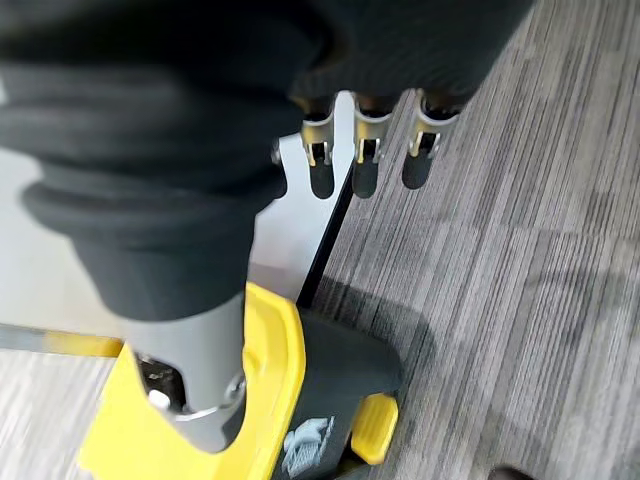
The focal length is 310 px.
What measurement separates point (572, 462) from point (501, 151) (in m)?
0.555

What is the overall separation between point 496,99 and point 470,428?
2.202ft

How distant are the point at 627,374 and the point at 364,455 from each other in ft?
1.392

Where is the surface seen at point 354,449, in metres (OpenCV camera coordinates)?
(0.090, 0.356, 0.575)

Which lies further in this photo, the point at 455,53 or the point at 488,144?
the point at 488,144

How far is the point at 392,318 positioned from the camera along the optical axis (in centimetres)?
66.9

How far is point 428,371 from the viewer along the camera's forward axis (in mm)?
597

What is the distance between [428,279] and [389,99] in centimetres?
60.3

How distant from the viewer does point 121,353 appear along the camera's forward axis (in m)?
0.454

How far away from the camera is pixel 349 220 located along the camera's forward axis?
819mm

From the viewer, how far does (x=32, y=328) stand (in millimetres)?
410

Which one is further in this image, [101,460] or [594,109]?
[594,109]

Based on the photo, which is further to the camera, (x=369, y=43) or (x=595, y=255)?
(x=595, y=255)

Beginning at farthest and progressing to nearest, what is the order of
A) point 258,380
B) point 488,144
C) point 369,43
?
point 488,144 → point 258,380 → point 369,43

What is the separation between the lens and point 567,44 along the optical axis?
25.32 inches

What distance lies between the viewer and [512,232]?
0.594 meters

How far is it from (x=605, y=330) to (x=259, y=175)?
0.643 meters

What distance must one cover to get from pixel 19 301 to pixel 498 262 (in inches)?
29.57

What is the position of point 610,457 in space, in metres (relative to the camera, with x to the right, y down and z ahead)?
(0.431, 0.287, 0.432)

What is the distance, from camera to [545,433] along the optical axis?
1.577 ft

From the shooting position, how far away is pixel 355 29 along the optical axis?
0.182 feet

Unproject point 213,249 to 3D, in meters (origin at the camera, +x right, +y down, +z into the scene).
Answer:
(-0.016, -0.001, 0.054)

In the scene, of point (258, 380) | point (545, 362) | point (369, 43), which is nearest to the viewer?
point (369, 43)
